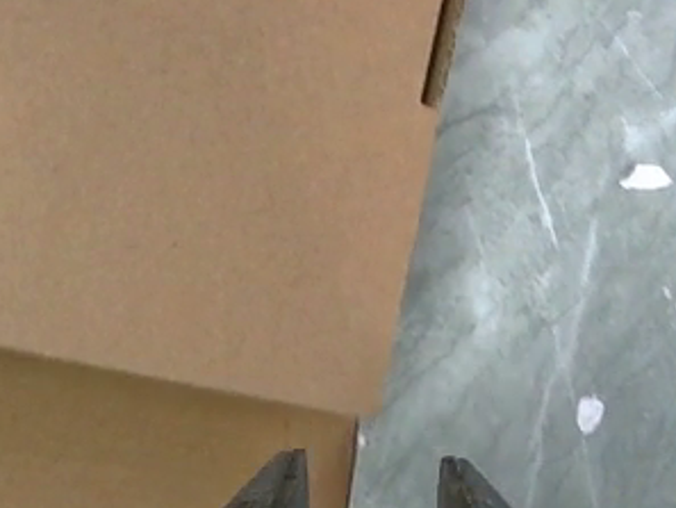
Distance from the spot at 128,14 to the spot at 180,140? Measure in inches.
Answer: 1 inch
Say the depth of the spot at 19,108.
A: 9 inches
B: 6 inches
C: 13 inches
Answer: B
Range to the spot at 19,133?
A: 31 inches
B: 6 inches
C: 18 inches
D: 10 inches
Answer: B
